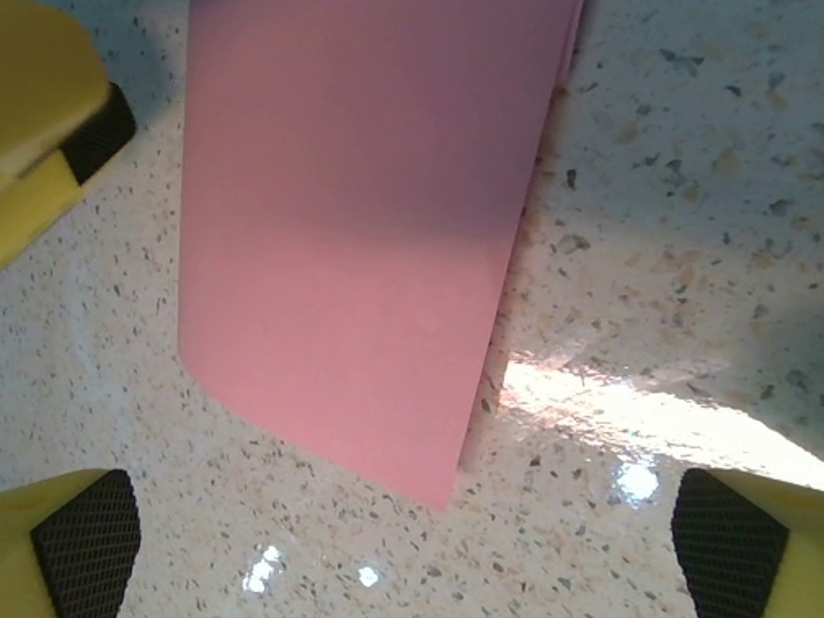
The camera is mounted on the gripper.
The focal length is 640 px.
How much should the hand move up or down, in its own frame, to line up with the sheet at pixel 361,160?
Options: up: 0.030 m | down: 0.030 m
up: 0.030 m
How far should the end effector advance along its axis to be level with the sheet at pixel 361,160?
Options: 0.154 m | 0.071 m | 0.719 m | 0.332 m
0.071 m
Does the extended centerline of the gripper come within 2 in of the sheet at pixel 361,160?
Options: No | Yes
Yes
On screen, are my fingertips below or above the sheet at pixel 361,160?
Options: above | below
below
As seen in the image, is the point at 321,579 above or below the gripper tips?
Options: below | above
below
